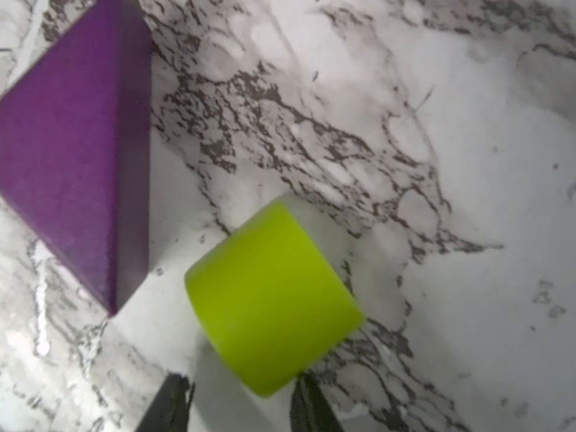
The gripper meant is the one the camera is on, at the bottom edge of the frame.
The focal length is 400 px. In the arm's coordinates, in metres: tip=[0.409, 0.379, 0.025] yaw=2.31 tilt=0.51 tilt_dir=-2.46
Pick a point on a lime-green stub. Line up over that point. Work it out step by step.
Lime-green stub: pixel (273, 303)
Spot straight below the gripper: (246, 392)
Offset right in the picture ≈ 0.005 m
Offset up in the picture ≈ 0.026 m
Picture right, in the arm's axes = (cos(yaw), sin(yaw)) = (cos(2.31), sin(2.31)) = (-0.674, 0.739)
Picture up, in the arm's axes = (-sin(yaw), cos(yaw)) = (-0.739, -0.674)
Move = offset right · picture right + offset up · picture up = 0.005 · (-0.674, 0.739) + 0.026 · (-0.739, -0.674) = (-0.023, -0.014) m
Goal = tip + move = (0.409, 0.379) + (-0.023, -0.014) = (0.386, 0.365) m
Length of the move = √((-0.023)² + (-0.014)²) = 0.027 m
Lined up before the move (within 0.02 m)? 0.027 ≥ 0.02, so no
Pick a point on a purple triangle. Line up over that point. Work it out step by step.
Purple triangle: pixel (59, 145)
Spot straight below the gripper: (246, 392)
Offset right in the picture ≈ -0.035 m
Offset up in the picture ≈ 0.055 m
Picture right, in the arm's axes = (cos(yaw), sin(yaw)) = (cos(2.31), sin(2.31)) = (-0.674, 0.739)
Picture up, in the arm's axes = (-sin(yaw), cos(yaw)) = (-0.739, -0.674)
Move = offset right · picture right + offset up · picture up = -0.035 · (-0.674, 0.739) + 0.055 · (-0.739, -0.674) = (-0.017, -0.063) m
Goal = tip + move = (0.409, 0.379) + (-0.017, -0.063) = (0.392, 0.316) m
Length of the move = √((-0.017)² + (-0.063)²) = 0.065 m
Lined up before the move (within 0.02 m)? 0.065 ≥ 0.02, so no
